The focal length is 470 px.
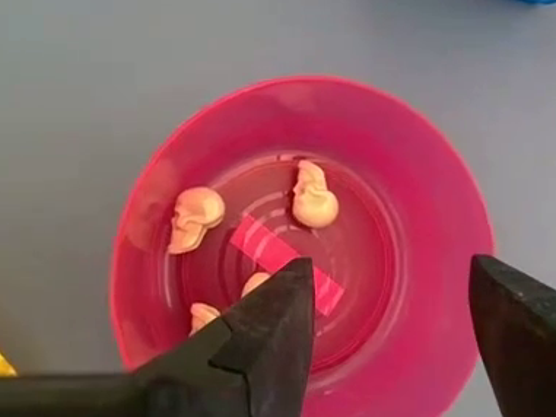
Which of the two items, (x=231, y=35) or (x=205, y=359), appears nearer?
(x=205, y=359)

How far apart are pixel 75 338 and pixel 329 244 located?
0.299 ft

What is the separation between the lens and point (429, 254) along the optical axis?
17.6 centimetres

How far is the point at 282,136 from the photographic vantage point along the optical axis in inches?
6.71

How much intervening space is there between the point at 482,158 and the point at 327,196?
0.082 meters

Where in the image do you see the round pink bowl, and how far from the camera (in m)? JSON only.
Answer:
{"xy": [362, 164], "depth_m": 0.179}

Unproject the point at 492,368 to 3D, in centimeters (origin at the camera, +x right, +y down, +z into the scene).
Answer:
(4.2, 3.2, 8.9)

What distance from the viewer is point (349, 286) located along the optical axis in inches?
7.23

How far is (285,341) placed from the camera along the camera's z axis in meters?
0.075

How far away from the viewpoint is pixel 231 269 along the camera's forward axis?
176 millimetres

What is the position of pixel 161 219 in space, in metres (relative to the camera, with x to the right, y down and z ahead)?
(-0.035, 0.003, 0.153)

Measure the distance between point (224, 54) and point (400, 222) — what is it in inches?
3.66

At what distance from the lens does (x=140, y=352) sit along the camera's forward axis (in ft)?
0.439

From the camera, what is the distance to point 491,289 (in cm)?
8.8

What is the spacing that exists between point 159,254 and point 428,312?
0.320 ft

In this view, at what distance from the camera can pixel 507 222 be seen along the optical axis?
20.4 cm

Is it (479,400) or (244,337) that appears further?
(479,400)

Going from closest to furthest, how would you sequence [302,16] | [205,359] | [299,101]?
[205,359], [299,101], [302,16]
